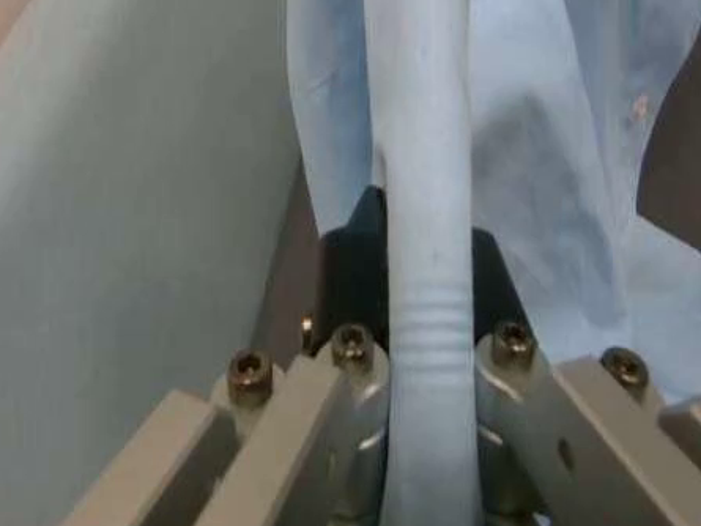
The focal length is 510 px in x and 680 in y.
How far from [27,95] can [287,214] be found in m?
0.396

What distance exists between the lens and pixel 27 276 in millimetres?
432

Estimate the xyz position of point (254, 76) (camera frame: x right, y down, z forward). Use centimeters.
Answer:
(-13.7, -19.9, 71.6)

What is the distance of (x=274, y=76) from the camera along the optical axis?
760mm

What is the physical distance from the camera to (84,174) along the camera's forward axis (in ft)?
1.578

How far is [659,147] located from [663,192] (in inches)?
1.93

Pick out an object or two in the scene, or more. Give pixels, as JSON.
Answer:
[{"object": "shirt", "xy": [556, 81]}]

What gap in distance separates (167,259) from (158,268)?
18 mm

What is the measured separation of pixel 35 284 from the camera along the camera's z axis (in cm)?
43.6

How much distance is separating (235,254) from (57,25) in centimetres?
29.2

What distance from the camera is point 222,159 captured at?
66.1 centimetres

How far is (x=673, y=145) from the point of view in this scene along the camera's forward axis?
0.628 m

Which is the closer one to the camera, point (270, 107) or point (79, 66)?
point (79, 66)

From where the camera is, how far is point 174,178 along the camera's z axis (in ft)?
1.914

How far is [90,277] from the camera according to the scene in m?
0.483

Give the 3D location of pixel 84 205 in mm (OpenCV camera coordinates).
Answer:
(-253, -41, 480)
